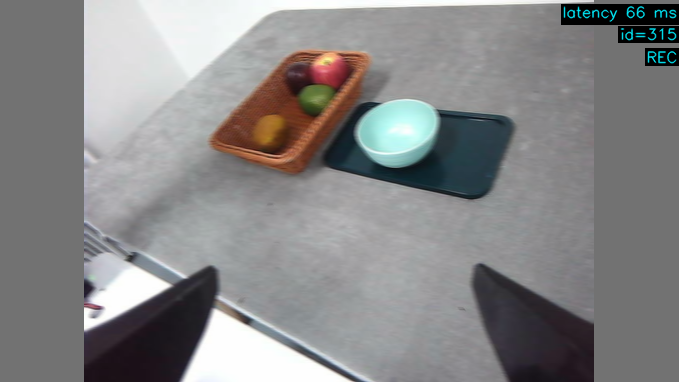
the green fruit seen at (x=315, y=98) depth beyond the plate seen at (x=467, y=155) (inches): 4.1
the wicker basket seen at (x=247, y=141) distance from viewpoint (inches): 26.4
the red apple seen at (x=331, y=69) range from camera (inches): 25.4
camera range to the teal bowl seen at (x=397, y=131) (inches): 22.5
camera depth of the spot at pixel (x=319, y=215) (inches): 20.8
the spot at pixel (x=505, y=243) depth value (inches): 16.8
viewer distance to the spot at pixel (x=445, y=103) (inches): 24.2
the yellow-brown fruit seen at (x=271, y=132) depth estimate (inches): 23.6
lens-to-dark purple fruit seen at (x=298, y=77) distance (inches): 26.8
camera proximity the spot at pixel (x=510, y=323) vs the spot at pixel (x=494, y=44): spot at pixel (x=510, y=323)
